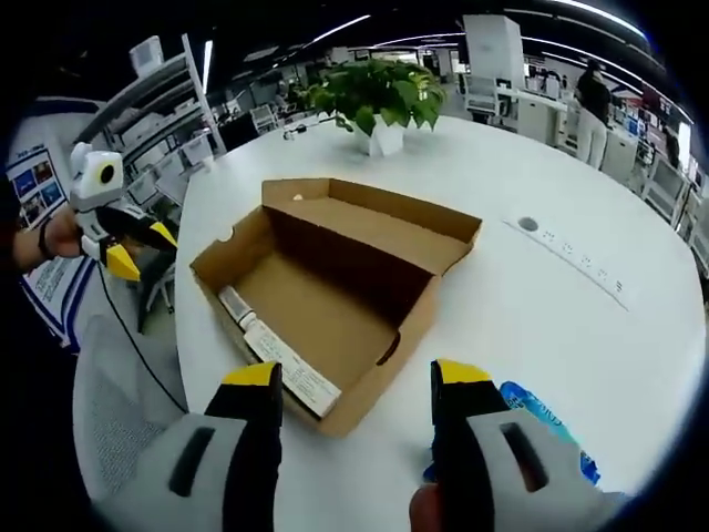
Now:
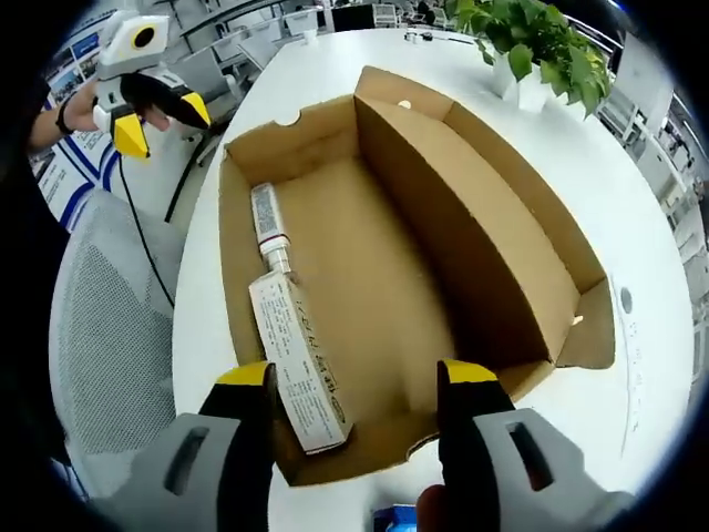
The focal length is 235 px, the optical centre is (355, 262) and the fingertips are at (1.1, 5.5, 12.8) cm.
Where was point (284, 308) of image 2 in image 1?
[269, 337]
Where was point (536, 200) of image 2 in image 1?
[408, 211]
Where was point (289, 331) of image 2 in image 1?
[277, 347]
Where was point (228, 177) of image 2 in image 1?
[203, 284]
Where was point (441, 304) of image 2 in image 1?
[370, 306]
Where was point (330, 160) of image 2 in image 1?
[265, 253]
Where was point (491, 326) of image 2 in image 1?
[401, 293]
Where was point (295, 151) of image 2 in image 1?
[240, 255]
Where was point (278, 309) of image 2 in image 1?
[266, 339]
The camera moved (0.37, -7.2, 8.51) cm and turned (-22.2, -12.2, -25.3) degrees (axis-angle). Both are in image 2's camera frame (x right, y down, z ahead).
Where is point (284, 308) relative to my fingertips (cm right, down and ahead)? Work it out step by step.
Match in image 1: (269, 337)
Lens distortion: small
With the camera's turn undone = (269, 337) rotated by (22.2, 12.2, 25.3) degrees = (320, 215)
Parallax in y = 215 - 308 = -93 px
Pixels from centre = 215 - 262 = -47 px
Depth = (focal length * move down - pixels from centre * move ahead) / parallax = (235 * (-7.2) - (-47) * 8.51) / (-93) = (-1692 - (-399.97)) / (-93) = -1292.03 / (-93) = 13.9 cm
Right of the camera ≈ -4.4 cm
Down from the camera ≈ 2.9 cm
From the fingertips = (right, down, depth) - fingertips = (-4.4, 2.9, 13.9) - (1.1, 5.5, 12.8) = (-5.5, -2.6, 1.1) cm
Between the fingers? no
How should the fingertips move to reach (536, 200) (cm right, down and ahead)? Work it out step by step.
Match in image 1: (408, 211)
Lens distortion: too large to triangulate
Depth by eye ≈ 19.2 cm
Right of the camera ≈ 19.7 cm
Down from the camera ≈ -6.8 cm
From the fingertips = (right, down, depth) - fingertips = (19.7, -6.8, 19.2) - (1.1, 5.5, 12.8) = (18.6, -12.3, 6.4) cm
Between the fingers? no
